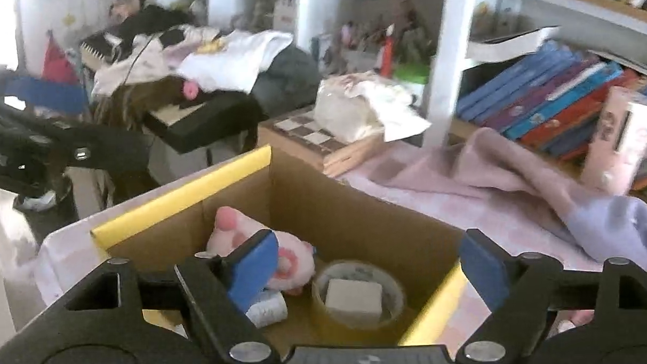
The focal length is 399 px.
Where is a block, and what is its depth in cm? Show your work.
Location: (354, 296)
Opposite edges: (325, 299), (382, 302)
Size in pixels = √((382 − 325)² + (302 − 299)²) = 57 px
True size ≈ 5.1 cm
Distance = focal length × true size ÷ size in pixels = 399 × 5.1 ÷ 57 = 35.7 cm
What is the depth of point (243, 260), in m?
0.105
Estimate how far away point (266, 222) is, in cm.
44.7
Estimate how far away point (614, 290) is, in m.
0.067
